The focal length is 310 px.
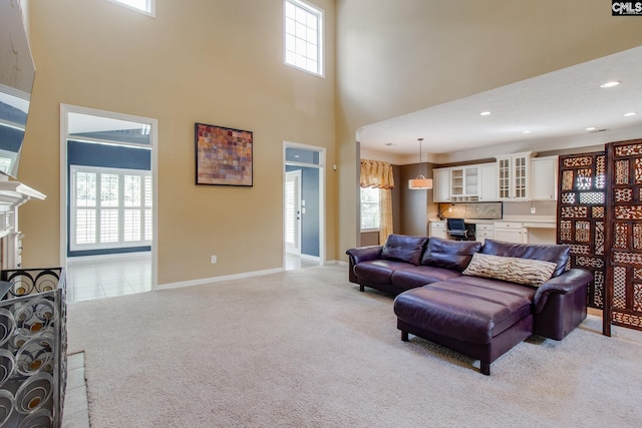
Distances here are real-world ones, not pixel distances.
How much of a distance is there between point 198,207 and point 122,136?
139 cm

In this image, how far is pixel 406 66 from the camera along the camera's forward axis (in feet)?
16.0

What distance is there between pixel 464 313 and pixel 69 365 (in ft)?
9.85

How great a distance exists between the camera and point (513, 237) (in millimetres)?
6891

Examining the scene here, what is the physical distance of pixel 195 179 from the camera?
184 inches

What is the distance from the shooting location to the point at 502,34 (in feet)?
12.6

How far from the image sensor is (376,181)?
26.9 ft

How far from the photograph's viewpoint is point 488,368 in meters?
2.22

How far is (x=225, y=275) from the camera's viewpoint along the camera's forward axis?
197 inches

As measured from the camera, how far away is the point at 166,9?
14.5 feet

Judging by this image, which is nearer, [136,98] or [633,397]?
[633,397]

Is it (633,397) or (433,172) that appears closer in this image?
(633,397)

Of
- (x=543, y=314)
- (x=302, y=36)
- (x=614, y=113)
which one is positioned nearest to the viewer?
(x=543, y=314)

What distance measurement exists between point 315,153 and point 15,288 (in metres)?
4.89

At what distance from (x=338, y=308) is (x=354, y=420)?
192 cm

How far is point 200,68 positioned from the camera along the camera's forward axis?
470 centimetres

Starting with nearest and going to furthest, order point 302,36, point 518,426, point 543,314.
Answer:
point 518,426 < point 543,314 < point 302,36

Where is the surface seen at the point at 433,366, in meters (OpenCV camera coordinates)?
(0.85, 1.14, 2.34)

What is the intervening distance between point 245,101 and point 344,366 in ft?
14.4

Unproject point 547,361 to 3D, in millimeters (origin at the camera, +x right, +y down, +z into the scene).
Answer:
(1752, 1142, 2414)

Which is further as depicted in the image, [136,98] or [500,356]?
[136,98]

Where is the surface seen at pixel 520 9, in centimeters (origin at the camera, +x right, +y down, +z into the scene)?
(234, -241, 367)

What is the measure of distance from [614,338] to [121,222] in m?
8.72
